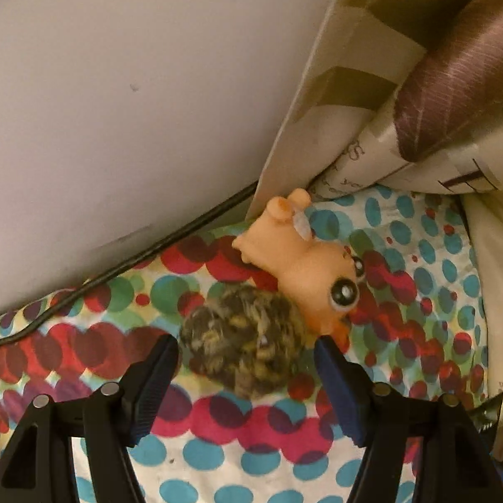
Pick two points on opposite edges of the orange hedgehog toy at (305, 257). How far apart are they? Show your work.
Physical size ≈ 6.3 cm
Edges: (261, 213), (354, 306)
Size in the image = √((354 - 261)² + (306 - 213)²) = 132 px
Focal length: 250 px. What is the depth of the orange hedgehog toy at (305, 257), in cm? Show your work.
Depth = focal length · physical size / size in the image = 250 · 6.3 / 132 = 11.9 cm
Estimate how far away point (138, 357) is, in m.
0.132
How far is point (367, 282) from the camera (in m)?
0.166
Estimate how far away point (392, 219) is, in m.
0.189
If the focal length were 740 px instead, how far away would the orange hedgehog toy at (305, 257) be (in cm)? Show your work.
Depth = focal length · physical size / size in the image = 740 · 6.3 / 132 = 35.3 cm
